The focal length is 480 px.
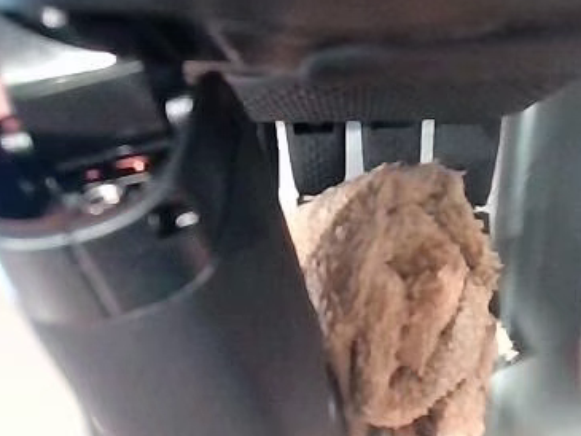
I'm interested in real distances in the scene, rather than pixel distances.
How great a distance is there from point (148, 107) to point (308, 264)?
4.8cm

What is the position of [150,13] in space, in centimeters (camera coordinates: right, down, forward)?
(-1.5, -2.2, 5.7)

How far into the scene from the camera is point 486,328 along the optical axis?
9.1 centimetres

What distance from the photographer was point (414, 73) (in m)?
0.063

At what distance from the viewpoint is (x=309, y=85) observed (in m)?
0.071

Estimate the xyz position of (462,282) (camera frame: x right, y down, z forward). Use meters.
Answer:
(0.033, 0.012, 0.088)

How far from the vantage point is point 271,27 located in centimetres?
5.6

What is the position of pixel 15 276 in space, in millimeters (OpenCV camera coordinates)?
(-34, 7, 64)

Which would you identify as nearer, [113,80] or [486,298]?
[113,80]

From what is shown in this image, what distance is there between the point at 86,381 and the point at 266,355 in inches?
1.04

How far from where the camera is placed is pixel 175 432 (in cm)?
7.8

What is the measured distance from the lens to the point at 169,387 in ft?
0.240

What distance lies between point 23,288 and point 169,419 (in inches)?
1.17

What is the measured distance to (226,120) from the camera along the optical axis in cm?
6.8

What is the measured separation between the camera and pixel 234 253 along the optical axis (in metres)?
0.069

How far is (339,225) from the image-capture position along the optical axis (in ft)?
0.332

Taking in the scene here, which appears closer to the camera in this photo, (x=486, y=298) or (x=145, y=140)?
(x=145, y=140)

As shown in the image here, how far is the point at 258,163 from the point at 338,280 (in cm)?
3.2
